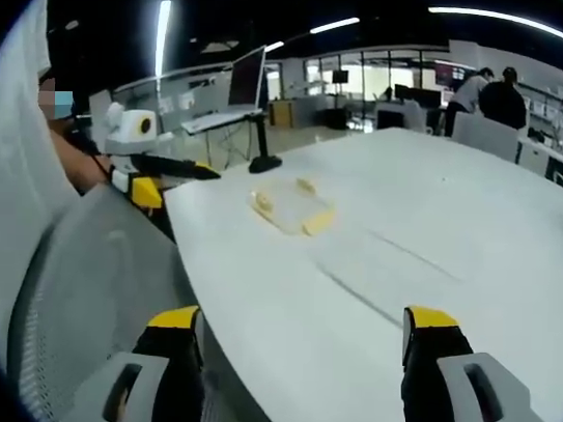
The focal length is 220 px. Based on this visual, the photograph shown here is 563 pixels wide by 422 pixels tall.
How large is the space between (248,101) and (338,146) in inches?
14.84

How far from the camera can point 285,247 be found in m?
0.320

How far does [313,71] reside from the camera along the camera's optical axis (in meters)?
4.949

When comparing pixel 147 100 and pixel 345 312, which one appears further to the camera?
pixel 147 100

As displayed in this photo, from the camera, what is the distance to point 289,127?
4.844 m

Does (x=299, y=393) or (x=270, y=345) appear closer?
(x=299, y=393)

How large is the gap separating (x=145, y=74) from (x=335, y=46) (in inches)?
195.25

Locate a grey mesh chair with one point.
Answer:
(85, 282)

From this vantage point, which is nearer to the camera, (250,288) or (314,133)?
(250,288)

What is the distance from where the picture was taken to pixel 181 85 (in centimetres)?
448.7

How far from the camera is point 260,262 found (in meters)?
0.296

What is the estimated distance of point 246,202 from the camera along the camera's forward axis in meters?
0.453

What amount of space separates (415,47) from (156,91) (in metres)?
6.277

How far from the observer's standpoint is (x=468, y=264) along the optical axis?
0.722ft

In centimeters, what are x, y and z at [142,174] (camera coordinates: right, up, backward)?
(-17.8, 4.4, -23.6)

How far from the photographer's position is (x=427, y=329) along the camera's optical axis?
0.221 feet

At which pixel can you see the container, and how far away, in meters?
(292,206), 0.411 meters

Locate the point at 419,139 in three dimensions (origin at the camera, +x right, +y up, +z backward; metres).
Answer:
(0.647, 0.340, -0.851)

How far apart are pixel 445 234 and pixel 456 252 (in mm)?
46
